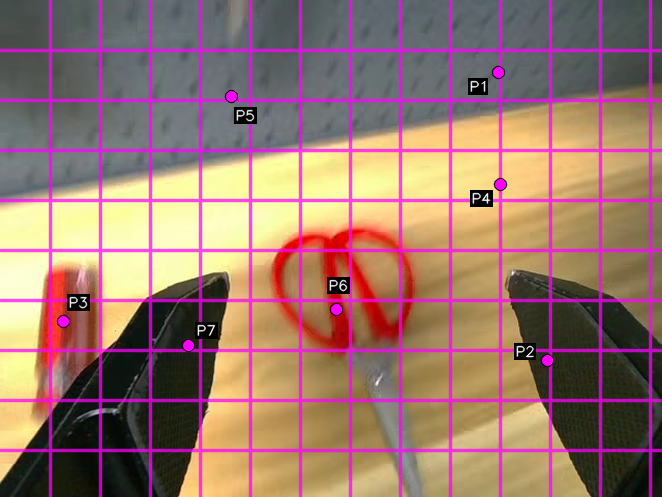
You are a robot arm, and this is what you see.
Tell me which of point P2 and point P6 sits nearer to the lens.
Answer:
point P2
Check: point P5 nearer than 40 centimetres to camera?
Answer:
yes
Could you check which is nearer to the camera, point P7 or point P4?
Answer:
point P7
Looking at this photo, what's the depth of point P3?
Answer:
23.1 centimetres
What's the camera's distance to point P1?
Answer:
37.0 centimetres
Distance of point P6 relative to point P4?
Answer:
17.4 centimetres
